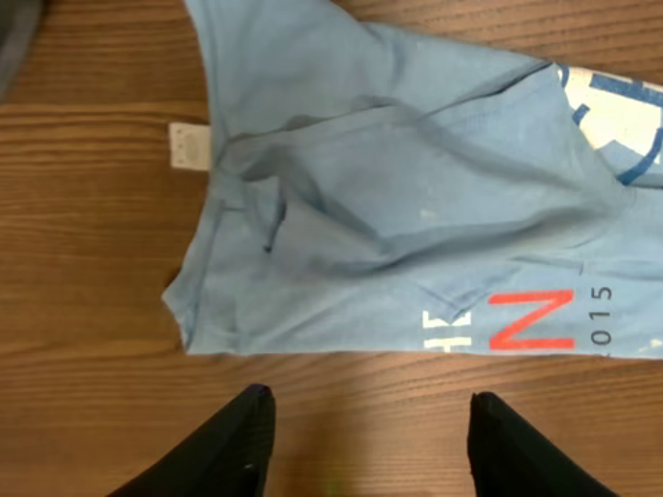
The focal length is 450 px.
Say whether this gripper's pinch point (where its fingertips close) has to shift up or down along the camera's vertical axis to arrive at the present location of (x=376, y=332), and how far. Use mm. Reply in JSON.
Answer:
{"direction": "down", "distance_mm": 24}

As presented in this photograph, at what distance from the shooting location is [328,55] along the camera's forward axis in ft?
0.80

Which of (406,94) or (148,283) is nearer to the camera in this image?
(406,94)

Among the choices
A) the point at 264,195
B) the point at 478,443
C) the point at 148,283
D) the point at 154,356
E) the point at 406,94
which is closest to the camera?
the point at 478,443

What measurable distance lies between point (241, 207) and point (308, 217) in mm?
42

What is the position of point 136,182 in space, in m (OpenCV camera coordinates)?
(-0.118, -0.040, 0.284)

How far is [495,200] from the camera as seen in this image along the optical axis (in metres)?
0.27

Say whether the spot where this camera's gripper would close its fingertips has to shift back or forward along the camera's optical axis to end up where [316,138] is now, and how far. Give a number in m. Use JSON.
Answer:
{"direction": "forward", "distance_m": 0.169}

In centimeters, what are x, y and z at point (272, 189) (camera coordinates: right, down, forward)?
(-3.5, -3.6, 27.9)

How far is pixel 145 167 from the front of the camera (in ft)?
0.92

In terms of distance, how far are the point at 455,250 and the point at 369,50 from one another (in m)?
0.13

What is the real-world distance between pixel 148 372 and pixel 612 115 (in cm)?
35.5

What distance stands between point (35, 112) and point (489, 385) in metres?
0.34

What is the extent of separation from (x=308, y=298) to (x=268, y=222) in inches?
2.30

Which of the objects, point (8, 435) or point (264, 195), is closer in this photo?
point (264, 195)

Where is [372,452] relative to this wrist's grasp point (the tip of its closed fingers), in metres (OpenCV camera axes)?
(0.025, 0.132, 0.268)

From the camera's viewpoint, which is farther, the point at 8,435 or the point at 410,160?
the point at 8,435

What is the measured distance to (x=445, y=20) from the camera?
232 millimetres

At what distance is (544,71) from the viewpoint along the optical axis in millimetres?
236

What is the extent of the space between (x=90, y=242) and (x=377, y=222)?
186mm

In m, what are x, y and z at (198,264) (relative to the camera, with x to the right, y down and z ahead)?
(-0.086, 0.010, 0.303)

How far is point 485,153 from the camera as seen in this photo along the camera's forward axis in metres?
0.26

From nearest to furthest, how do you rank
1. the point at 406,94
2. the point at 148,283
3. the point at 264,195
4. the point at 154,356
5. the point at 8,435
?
1. the point at 406,94
2. the point at 264,195
3. the point at 148,283
4. the point at 154,356
5. the point at 8,435

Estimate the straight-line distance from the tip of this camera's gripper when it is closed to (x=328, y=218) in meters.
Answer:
0.20

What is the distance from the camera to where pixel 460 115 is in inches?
9.87

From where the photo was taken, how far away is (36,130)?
10.88 inches

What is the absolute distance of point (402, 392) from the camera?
336 millimetres
